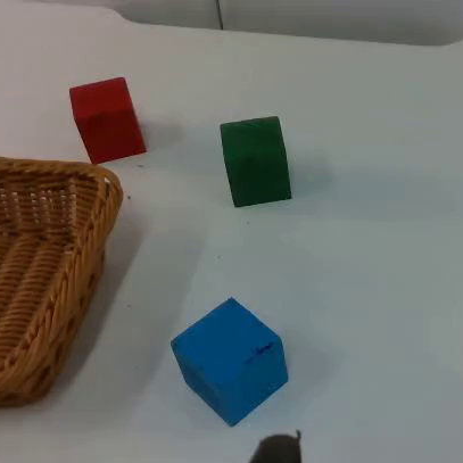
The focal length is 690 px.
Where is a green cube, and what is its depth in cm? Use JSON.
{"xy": [256, 162], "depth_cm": 53.9}
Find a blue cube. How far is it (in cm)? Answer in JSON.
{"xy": [231, 358], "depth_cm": 41.4}
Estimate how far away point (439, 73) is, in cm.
68.5
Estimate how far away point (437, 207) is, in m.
0.563
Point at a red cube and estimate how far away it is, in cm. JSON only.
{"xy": [108, 118], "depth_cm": 58.5}
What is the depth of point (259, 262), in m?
0.532
